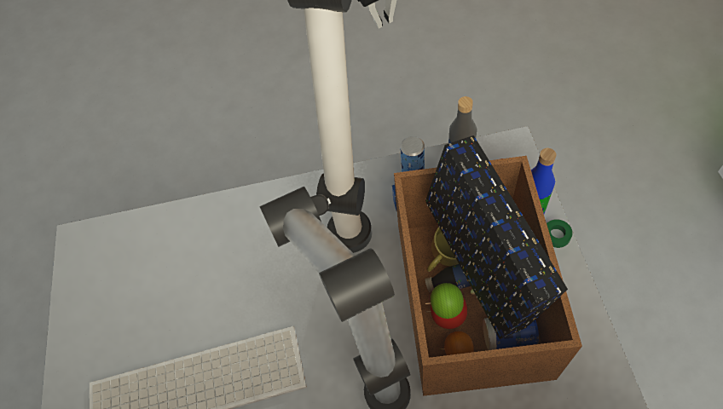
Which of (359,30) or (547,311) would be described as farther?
(359,30)

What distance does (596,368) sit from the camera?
3.804 ft

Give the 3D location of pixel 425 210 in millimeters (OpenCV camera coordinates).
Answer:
(136, 12, 1282)

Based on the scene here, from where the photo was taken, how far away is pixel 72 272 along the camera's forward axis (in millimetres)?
1375

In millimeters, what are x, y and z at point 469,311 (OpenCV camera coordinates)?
(224, 222, 1237)

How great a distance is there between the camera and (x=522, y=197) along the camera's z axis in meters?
1.190

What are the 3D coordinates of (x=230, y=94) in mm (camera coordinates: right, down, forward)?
(-572, -482, 2607)

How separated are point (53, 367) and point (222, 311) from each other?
0.372m

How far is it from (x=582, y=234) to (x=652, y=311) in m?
0.338

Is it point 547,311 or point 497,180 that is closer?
point 497,180

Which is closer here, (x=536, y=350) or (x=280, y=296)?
(x=536, y=350)

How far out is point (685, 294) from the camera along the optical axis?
1.976 meters

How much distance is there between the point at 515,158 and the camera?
3.803 ft

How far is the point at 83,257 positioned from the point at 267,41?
5.350 feet

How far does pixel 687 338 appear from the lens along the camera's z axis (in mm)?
1903

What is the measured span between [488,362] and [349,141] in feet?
1.488

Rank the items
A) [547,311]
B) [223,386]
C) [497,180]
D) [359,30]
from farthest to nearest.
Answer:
[359,30] > [223,386] > [547,311] > [497,180]

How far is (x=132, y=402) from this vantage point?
1192mm

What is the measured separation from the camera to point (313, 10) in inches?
34.68

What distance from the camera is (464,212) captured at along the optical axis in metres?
1.012

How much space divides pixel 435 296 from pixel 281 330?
13.42 inches

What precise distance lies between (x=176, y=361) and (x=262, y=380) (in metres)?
0.189

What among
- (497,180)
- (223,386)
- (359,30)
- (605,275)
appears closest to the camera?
(497,180)
